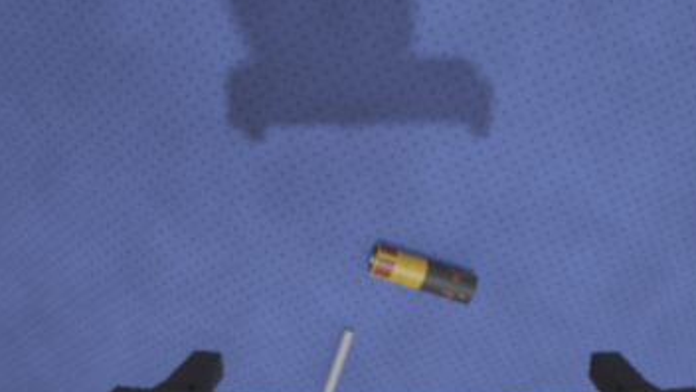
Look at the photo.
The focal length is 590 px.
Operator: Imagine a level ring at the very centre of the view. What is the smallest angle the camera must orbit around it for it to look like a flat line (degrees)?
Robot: 67°.
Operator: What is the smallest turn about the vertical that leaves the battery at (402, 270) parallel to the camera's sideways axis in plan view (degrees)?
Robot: 19°.
